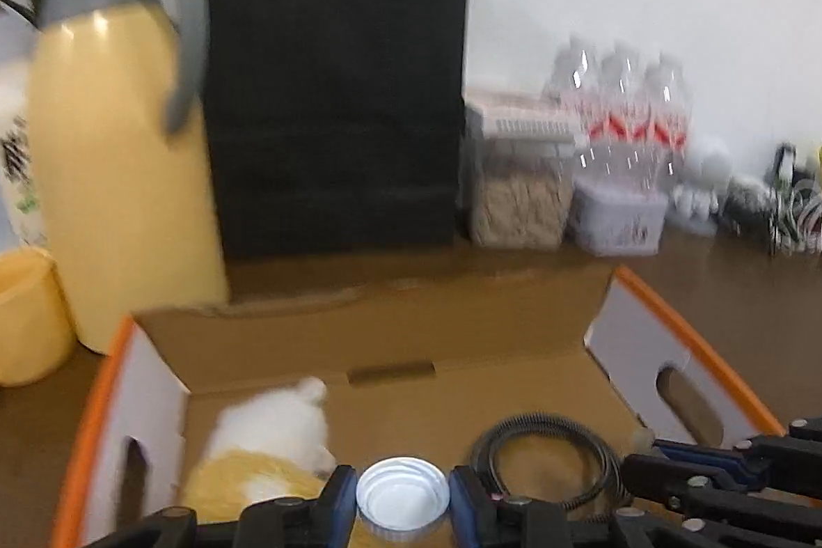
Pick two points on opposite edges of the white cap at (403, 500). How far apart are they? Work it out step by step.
True span ≈ 2.3 cm
Edges: (403, 457), (403, 542)
Span in the image = 542 − 457 = 85 px
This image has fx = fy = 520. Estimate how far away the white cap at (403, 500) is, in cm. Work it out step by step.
Distance = focal length × true span / span in the image = 520 × 2.3 / 85 = 14.1 cm
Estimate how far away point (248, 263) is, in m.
0.489
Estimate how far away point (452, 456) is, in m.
0.298
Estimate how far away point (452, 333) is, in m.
0.347
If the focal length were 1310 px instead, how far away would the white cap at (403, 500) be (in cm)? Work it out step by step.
Distance = focal length × true span / span in the image = 1310 × 2.3 / 85 = 35.4 cm
